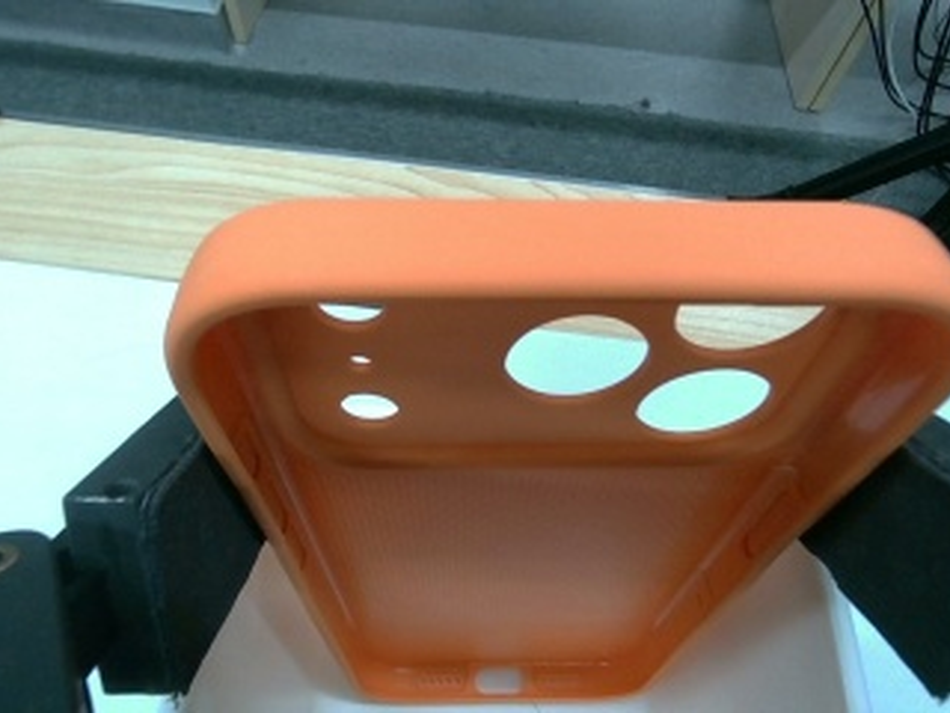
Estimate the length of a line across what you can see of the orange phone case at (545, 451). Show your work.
Actual span ≈ 7.1 cm
Endpoints: (218, 451), (886, 451)
Apparent span = 886 − 218 = 668 px
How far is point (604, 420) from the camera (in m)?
0.078
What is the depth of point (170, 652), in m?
0.069
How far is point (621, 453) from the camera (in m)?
0.082
